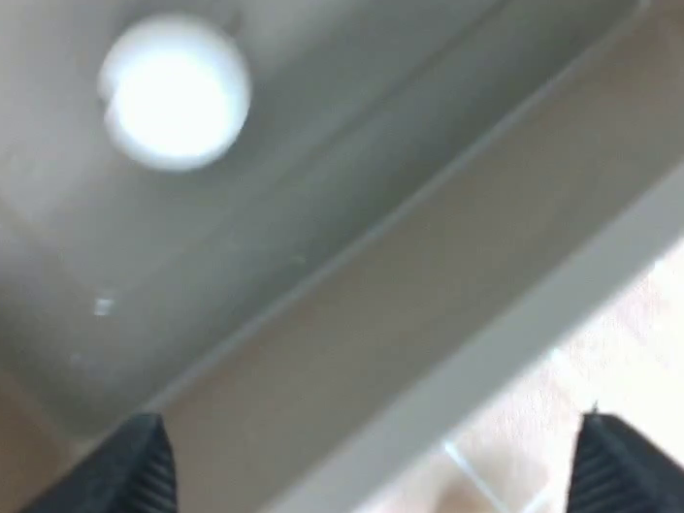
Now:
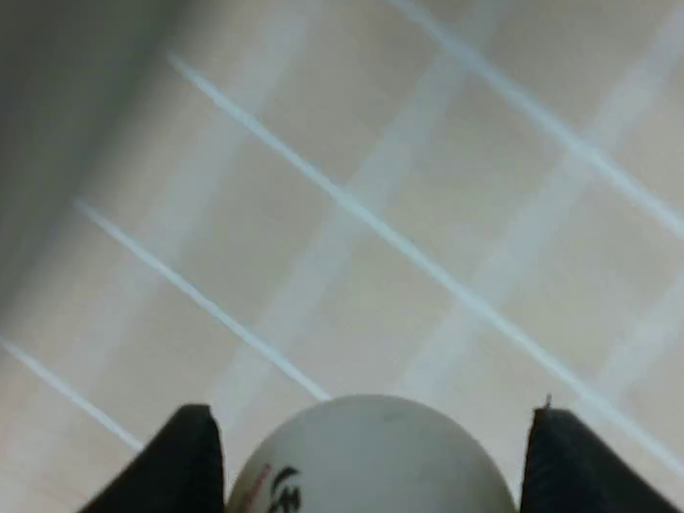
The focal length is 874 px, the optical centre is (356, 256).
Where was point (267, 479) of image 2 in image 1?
on the gripper
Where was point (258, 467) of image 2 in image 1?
on the gripper
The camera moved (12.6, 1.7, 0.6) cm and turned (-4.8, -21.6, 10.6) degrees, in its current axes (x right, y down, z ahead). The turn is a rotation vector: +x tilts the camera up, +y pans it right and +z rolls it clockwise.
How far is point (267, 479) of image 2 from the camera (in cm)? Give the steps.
In image 1: it moves with the camera, so can't triangulate
Estimated depth ≈ 10.3 cm
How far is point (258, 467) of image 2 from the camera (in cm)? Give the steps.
In image 1: it moves with the camera, so can't triangulate
Estimated depth ≈ 10.7 cm
